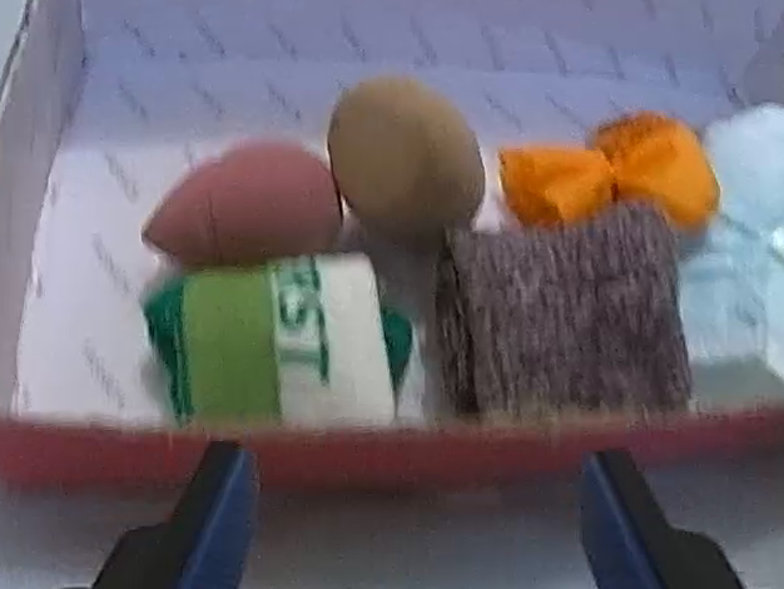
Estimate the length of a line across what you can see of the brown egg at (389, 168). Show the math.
Physical span ≈ 4.0 cm
Endpoints: (340, 197), (467, 124)
Span in the image = √((467 − 340)² + (197 − 124)²) = 146 px
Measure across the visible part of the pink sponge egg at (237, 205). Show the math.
Physical span ≈ 5.2 cm
Endpoints: (145, 222), (336, 187)
Span in the image = √((336 − 145)² + (222 − 187)²) = 194 px
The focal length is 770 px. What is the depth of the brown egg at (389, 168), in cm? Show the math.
Distance from the camera = focal length × physical span ÷ span in the image = 770 × 4.0 ÷ 146 = 21.1 cm
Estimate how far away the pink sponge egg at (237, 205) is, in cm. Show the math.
Distance from the camera = focal length × physical span ÷ span in the image = 770 × 5.2 ÷ 194 = 20.6 cm
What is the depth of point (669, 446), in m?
0.182
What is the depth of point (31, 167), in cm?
20.7
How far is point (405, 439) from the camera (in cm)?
15.3
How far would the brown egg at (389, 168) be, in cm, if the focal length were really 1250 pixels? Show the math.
Distance from the camera = focal length × physical span ÷ span in the image = 1250 × 4.0 ÷ 146 = 34.2 cm
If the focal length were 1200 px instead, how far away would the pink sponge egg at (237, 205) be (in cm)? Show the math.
Distance from the camera = focal length × physical span ÷ span in the image = 1200 × 5.2 ÷ 194 = 32.2 cm
